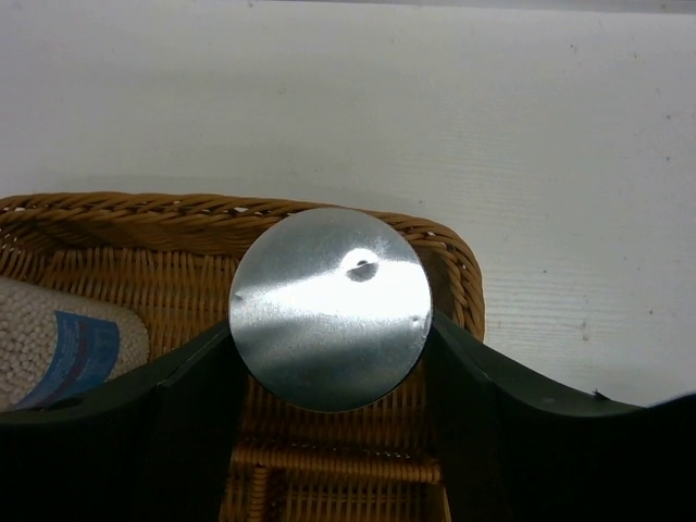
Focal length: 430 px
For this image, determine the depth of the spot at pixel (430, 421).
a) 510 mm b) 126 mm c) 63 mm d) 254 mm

d)

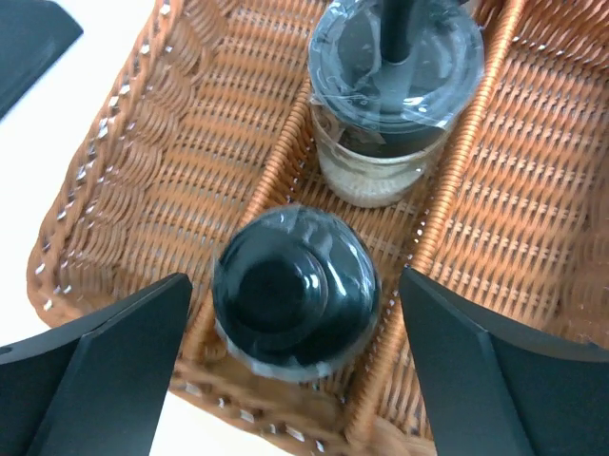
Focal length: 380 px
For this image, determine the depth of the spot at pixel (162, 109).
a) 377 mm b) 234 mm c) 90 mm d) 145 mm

b)

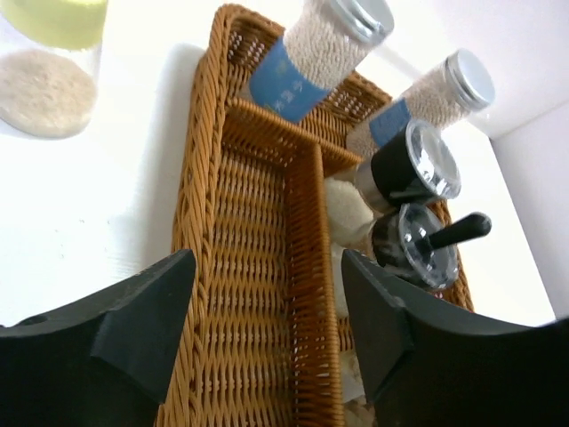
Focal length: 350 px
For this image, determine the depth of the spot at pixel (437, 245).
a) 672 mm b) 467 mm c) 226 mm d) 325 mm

c)

